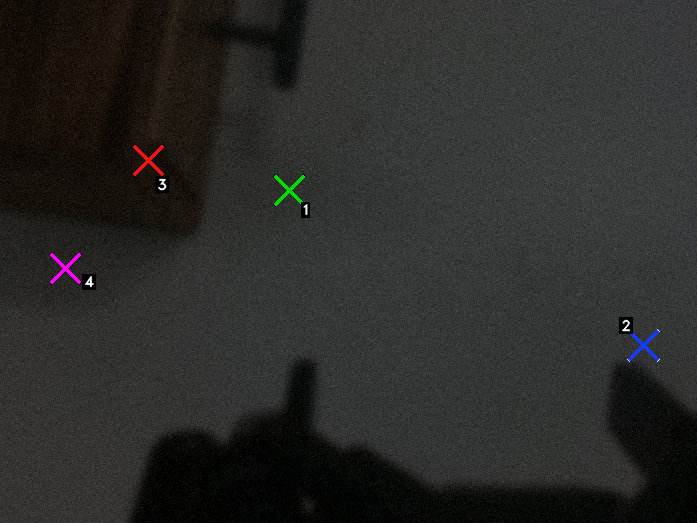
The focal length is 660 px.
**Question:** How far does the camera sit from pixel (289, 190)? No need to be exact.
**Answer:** Roughly 45 centimeters.

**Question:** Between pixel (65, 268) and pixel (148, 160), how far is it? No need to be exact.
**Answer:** Roughly 14 centimeters.

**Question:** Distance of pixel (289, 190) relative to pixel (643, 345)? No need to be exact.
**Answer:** Roughly 25 centimeters.

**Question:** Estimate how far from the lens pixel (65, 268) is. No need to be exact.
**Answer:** Roughly 44 centimeters.

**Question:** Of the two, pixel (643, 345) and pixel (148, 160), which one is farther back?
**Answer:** Pixel (643, 345).

